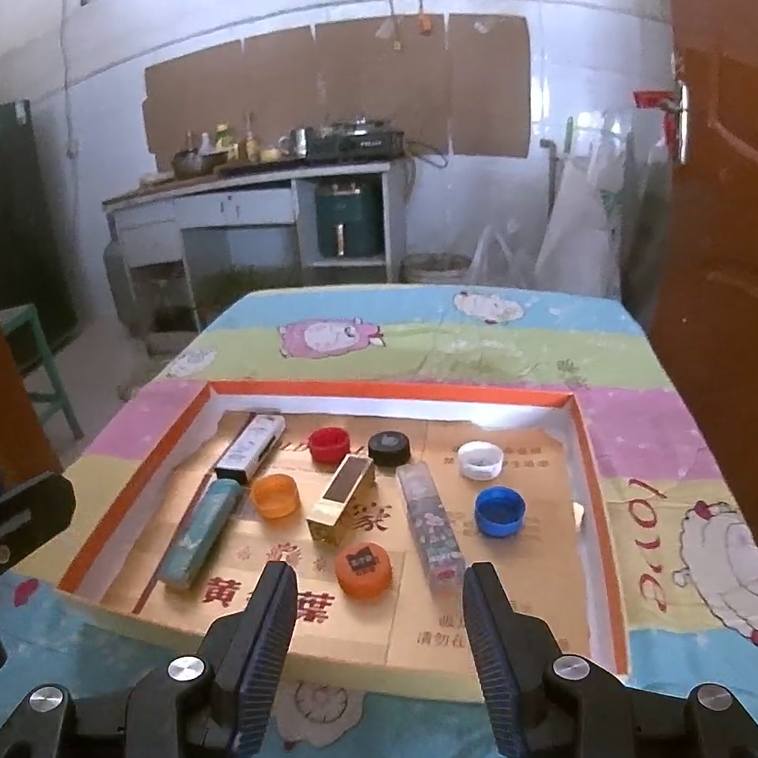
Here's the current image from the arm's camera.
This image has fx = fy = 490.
Q: Planning a pinch grasp on the orange cap at x=363, y=568: how wide is it, in millimeters? Use a full sentence.
A: Side to side, the width of the orange cap at x=363, y=568 is about 29 mm.
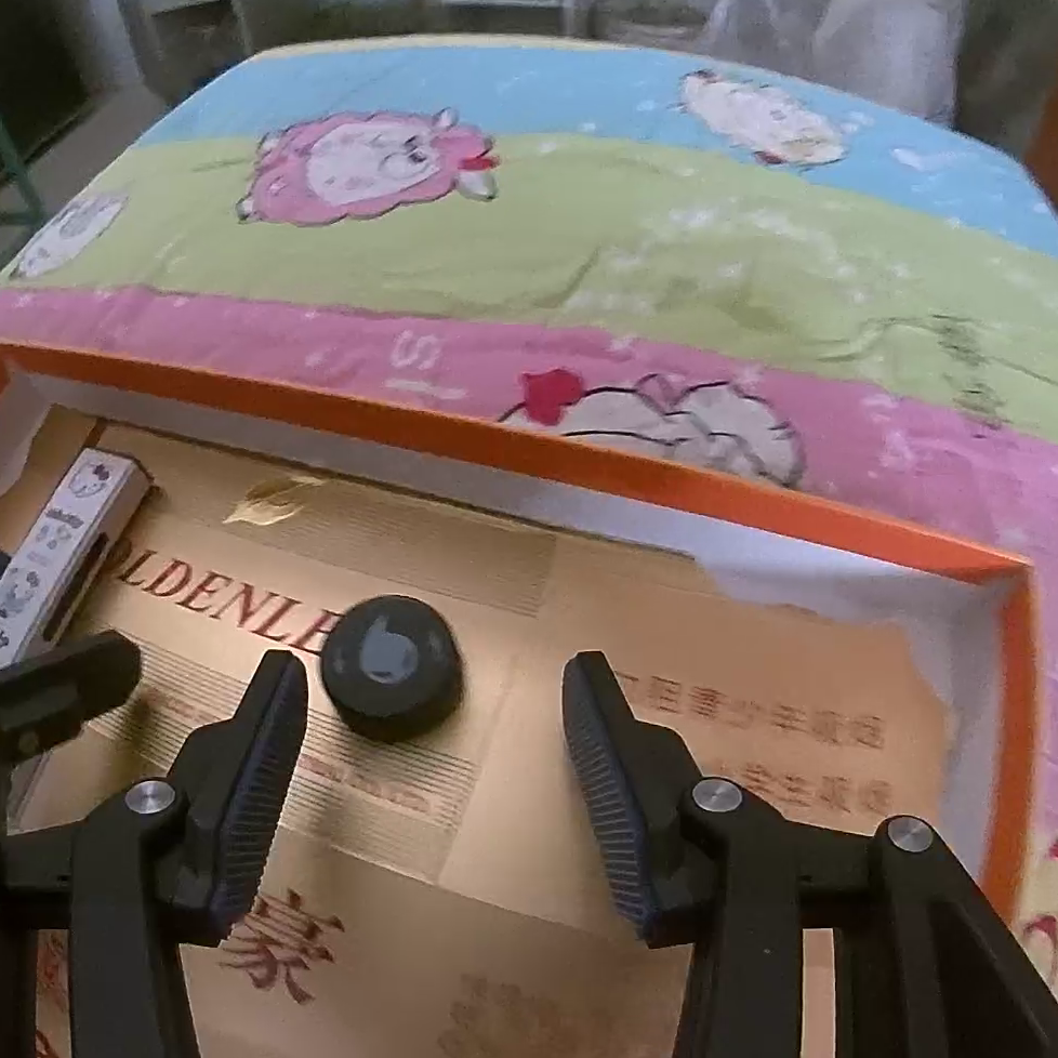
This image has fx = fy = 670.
Q: Planning a pinch grasp on the black round cap at x=388, y=659: how wide is it, in millimeters? Use a full sentence.
A: Side to side, the width of the black round cap at x=388, y=659 is about 28 mm.
